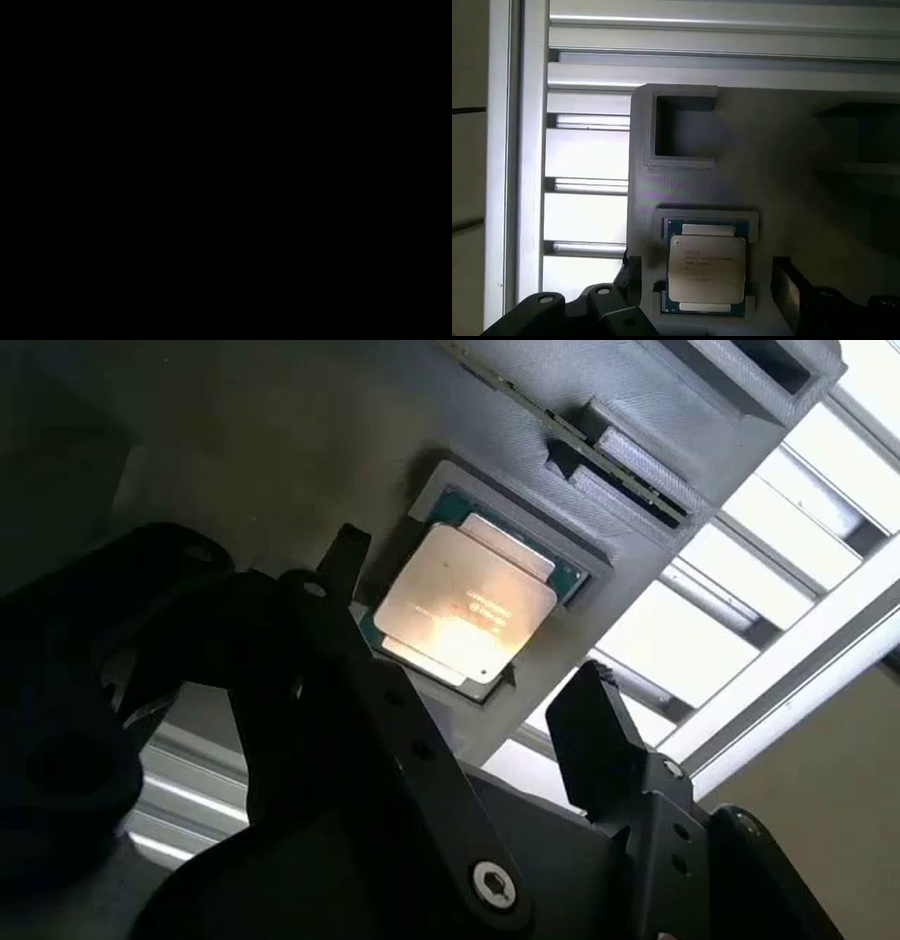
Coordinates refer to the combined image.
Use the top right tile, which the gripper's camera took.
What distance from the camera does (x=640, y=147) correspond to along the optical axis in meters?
0.177

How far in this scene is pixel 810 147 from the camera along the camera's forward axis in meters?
0.174

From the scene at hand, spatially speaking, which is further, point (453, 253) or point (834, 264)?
point (453, 253)

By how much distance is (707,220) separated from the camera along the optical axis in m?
0.165

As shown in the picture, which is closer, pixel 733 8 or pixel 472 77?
pixel 733 8

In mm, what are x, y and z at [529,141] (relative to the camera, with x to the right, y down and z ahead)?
(-90, -16, 187)

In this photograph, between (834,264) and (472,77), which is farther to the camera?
(472,77)

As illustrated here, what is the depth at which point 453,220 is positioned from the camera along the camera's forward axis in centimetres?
103.8

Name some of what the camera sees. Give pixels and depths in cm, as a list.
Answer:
- cpu (708, 268): 16.2 cm

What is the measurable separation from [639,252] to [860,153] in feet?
0.466

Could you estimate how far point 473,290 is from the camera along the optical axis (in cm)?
104.7

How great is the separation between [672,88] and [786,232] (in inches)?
4.20

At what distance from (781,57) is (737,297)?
143 mm

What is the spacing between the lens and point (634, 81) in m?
0.183

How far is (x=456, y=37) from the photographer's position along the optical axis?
3.354 ft

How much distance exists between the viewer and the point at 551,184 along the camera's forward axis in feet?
0.620

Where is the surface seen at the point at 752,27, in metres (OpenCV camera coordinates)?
(0.047, -0.086, 0.181)

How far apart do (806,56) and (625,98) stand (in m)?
0.112
